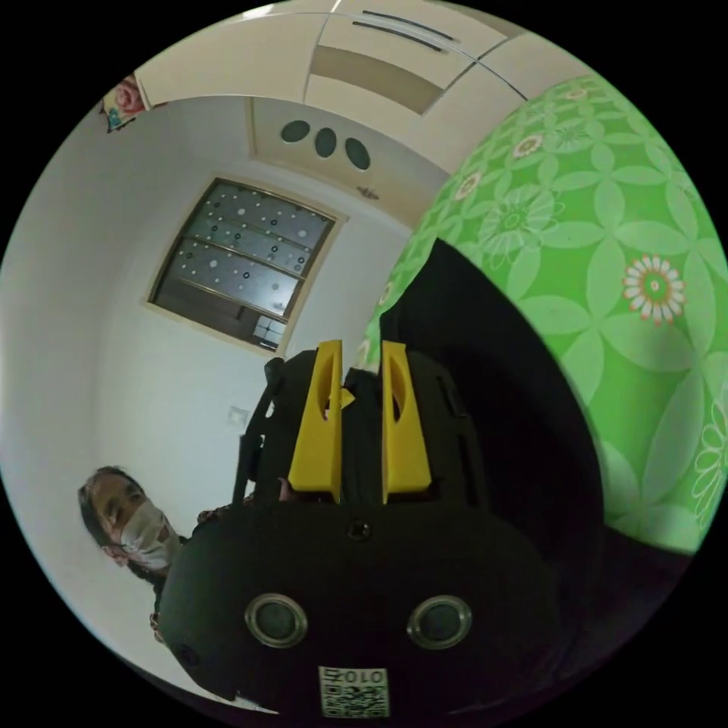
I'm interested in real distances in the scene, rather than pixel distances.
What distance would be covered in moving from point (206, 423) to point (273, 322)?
1316 millimetres

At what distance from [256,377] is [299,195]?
80.83 inches

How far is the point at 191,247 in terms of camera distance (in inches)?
62.99

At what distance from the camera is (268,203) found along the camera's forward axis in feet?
5.733

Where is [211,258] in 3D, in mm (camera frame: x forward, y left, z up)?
(1713, 1626, 1200)

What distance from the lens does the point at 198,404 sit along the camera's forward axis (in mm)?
1822

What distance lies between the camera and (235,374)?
75.81 inches

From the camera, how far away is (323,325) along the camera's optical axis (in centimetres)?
210.2

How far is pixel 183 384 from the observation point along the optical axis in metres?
1.751

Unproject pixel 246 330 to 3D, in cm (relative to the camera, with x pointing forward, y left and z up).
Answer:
(197.9, 121.7, 43.2)

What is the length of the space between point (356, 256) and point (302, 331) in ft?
3.238

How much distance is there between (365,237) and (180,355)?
2.364 metres

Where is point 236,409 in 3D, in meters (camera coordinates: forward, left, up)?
(1.963, 1.330, -0.389)

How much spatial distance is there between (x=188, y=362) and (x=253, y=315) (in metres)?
0.864

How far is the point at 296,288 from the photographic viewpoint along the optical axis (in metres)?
2.055

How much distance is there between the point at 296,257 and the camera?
6.518ft

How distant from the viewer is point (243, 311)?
193.6 cm

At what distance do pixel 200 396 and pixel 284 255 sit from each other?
172.5cm
